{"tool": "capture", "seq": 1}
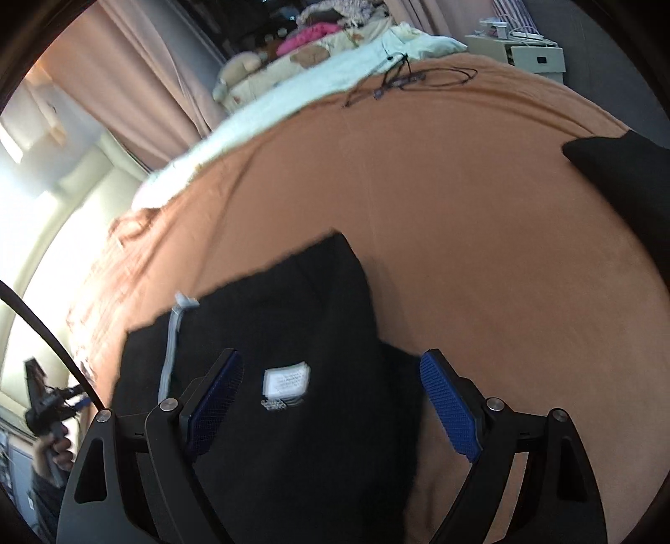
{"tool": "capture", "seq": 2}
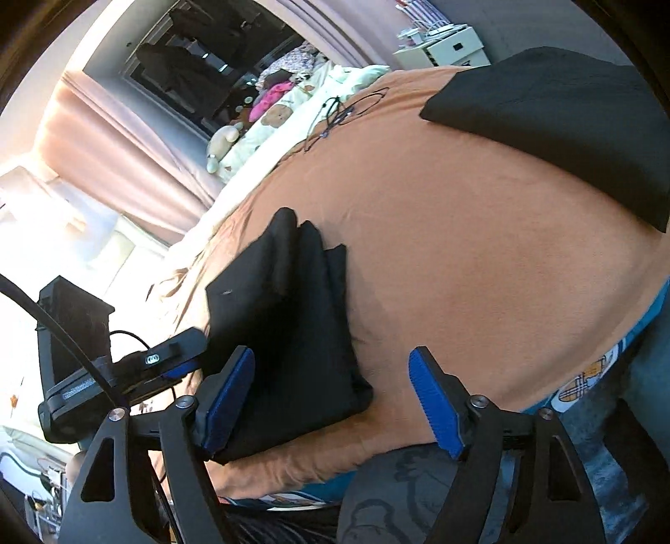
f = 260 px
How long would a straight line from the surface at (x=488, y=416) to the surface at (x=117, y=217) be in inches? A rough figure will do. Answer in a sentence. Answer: Going straight from the surface at (x=488, y=416) to the surface at (x=117, y=217) covers 82in.
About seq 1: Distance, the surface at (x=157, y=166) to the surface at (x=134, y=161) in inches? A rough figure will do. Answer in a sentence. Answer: The straight-line distance between the surface at (x=157, y=166) and the surface at (x=134, y=161) is 7in.
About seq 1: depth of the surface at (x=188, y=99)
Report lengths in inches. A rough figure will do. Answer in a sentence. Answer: By my estimate, the surface at (x=188, y=99) is 38in from the camera.
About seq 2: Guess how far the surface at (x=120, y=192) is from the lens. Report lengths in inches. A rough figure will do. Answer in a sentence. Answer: The surface at (x=120, y=192) lies at roughly 49in from the camera.
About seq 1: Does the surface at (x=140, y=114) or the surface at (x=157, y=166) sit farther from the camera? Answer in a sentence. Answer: Comparing the surface at (x=157, y=166) and the surface at (x=140, y=114), the more distant object is the surface at (x=157, y=166).
